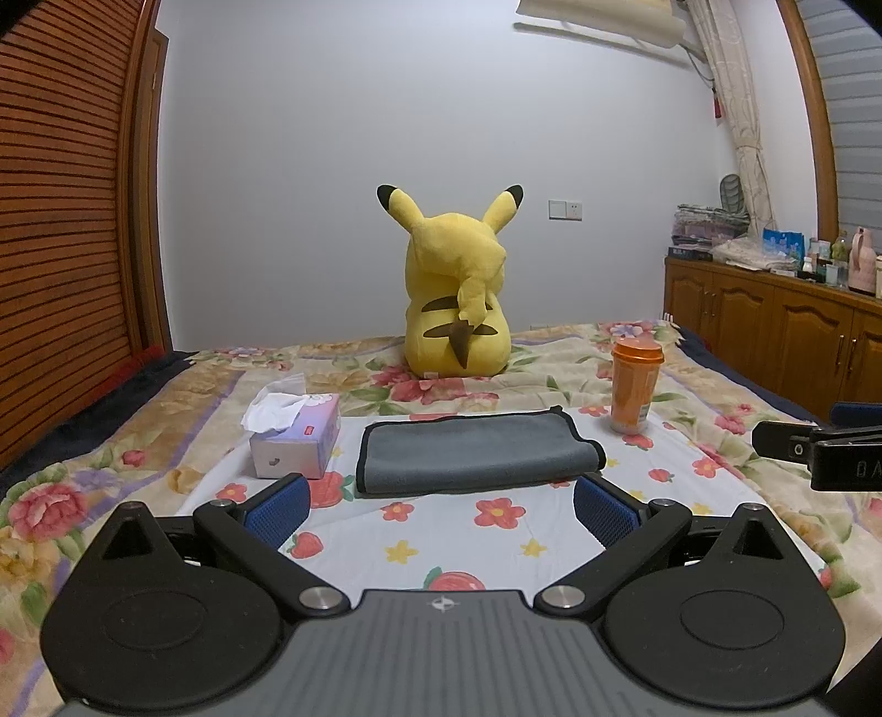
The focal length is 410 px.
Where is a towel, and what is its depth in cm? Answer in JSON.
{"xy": [474, 454], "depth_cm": 50.5}
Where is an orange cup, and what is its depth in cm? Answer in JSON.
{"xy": [635, 385], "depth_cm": 54.5}
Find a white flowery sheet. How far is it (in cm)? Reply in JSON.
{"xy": [441, 530], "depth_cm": 38.9}
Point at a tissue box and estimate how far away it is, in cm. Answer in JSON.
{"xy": [295, 439], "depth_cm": 45.9}
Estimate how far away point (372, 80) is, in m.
1.456
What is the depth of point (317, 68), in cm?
139.7
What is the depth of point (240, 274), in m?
1.686
